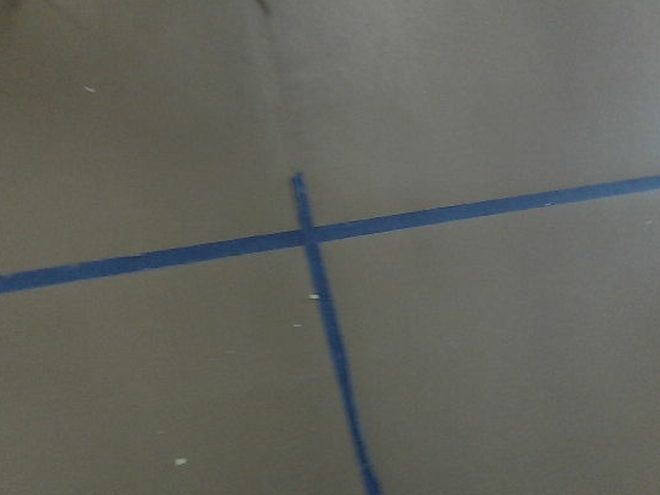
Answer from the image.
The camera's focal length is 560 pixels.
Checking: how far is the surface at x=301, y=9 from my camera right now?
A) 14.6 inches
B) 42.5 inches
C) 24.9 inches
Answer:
A
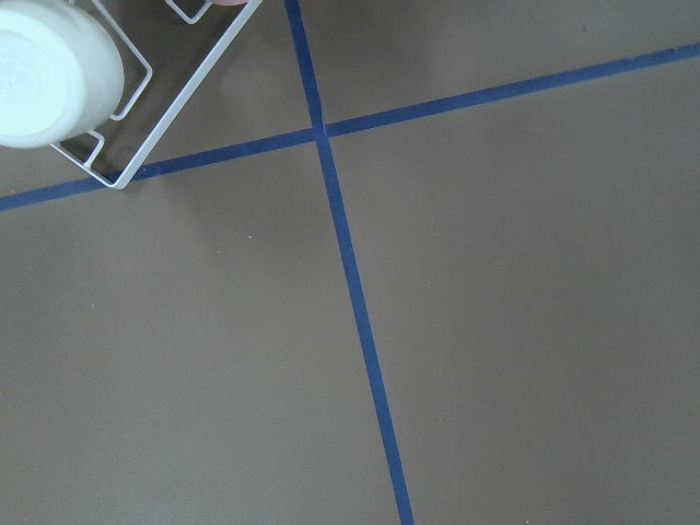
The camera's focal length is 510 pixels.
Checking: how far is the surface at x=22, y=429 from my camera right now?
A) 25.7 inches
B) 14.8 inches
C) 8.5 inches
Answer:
B
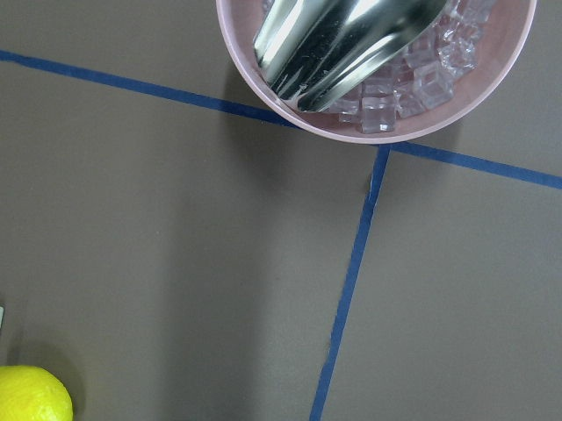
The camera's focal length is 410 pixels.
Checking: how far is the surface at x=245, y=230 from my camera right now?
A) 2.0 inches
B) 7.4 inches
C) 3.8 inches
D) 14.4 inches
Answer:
D
